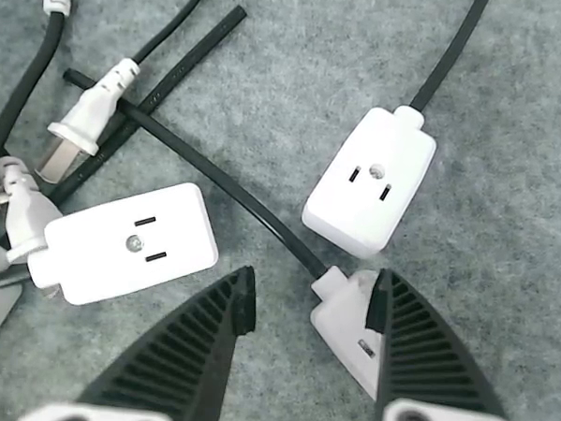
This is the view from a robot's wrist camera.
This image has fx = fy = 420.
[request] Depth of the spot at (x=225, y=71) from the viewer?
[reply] It's 17.4 cm away.
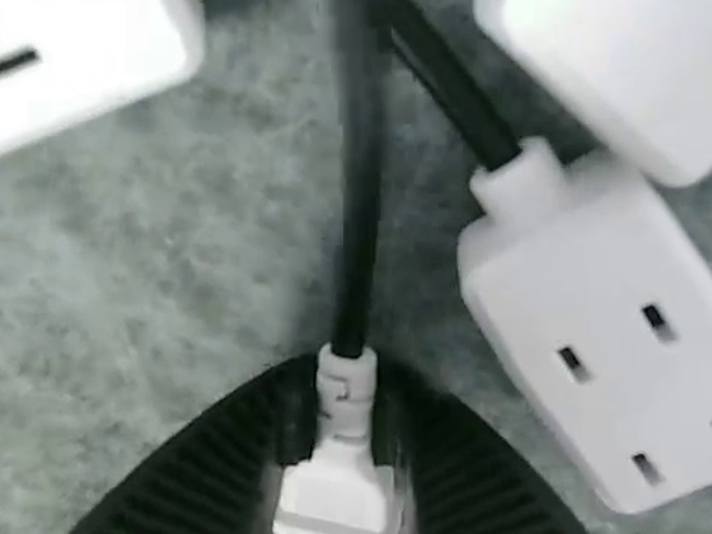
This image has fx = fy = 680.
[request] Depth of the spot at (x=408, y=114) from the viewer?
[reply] It's 9.6 cm away.
